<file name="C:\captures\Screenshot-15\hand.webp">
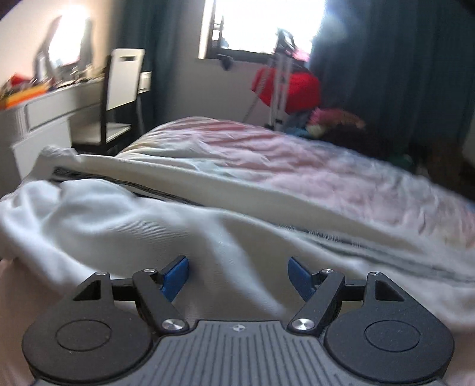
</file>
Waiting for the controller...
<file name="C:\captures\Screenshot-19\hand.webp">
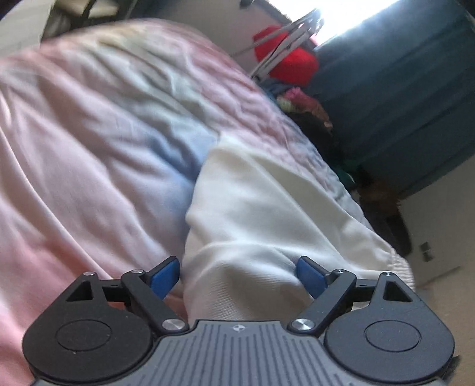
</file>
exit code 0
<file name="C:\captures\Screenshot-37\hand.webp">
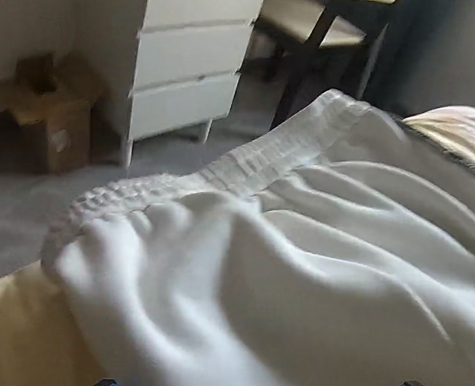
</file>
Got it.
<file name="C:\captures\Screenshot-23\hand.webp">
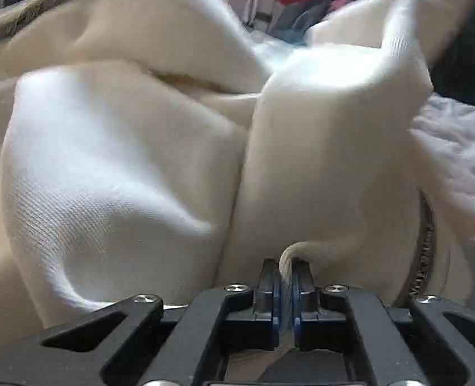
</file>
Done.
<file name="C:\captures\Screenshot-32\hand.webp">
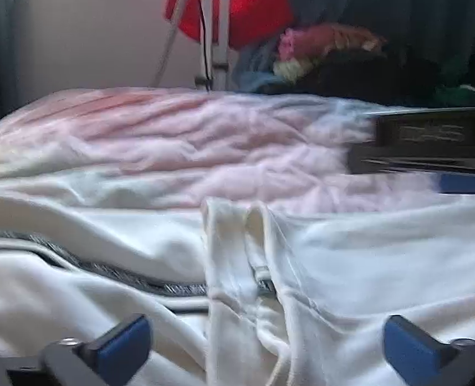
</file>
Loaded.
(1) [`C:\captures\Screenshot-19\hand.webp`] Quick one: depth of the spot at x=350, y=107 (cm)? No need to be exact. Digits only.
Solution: 135
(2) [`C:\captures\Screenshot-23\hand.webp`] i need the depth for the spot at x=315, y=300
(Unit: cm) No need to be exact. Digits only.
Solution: 10
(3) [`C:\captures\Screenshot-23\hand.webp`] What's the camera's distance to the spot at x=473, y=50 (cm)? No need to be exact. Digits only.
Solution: 137
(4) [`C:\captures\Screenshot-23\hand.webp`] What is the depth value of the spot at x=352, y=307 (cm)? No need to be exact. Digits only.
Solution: 9
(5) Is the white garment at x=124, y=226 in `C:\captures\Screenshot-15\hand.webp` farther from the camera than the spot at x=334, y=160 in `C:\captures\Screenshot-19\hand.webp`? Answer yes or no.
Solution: No
